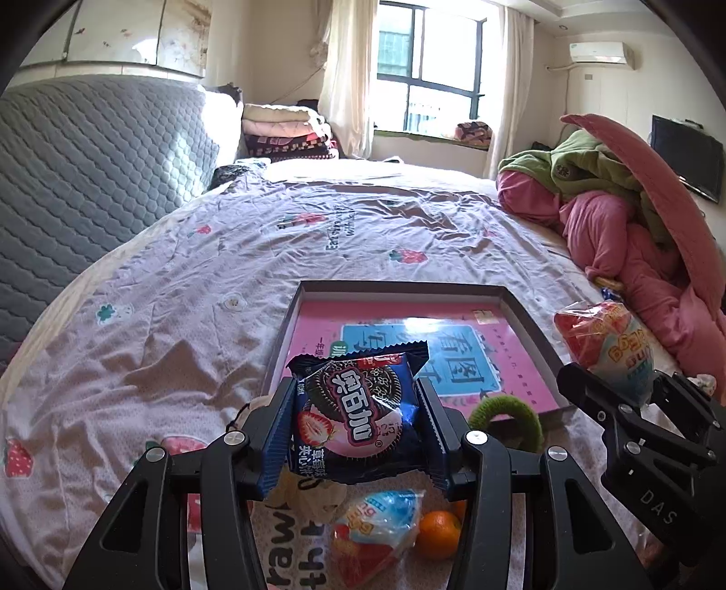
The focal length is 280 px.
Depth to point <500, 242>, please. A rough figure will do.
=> 59 centimeters
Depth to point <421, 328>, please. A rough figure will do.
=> 34 centimeters
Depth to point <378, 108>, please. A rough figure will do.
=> 268 centimeters
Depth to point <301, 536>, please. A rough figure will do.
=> 14 centimeters
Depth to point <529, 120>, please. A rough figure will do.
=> 211 centimeters
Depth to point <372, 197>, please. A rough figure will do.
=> 77 centimeters
